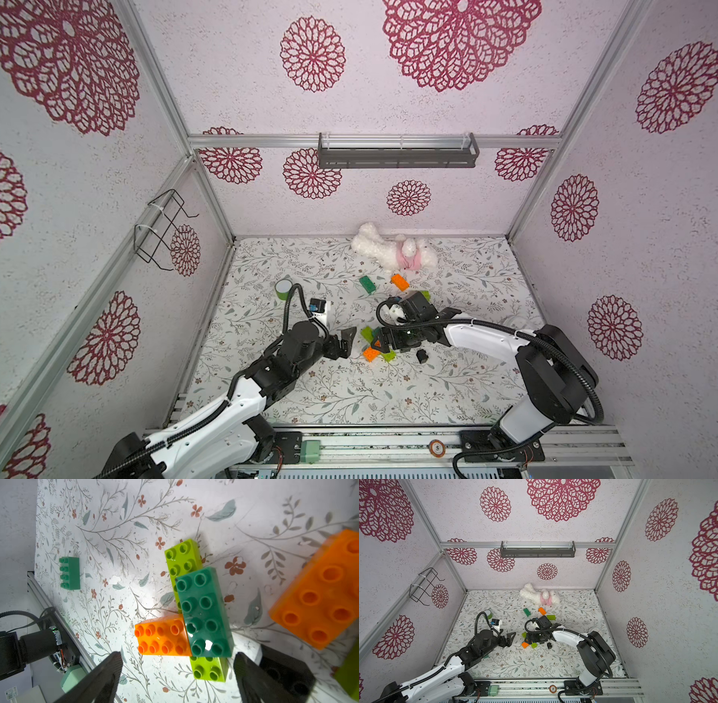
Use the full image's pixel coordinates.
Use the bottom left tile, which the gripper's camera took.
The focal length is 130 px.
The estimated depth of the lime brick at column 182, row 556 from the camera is 4.9 inches.
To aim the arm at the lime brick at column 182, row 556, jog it 0.1 inches to the right and 2.3 inches up.
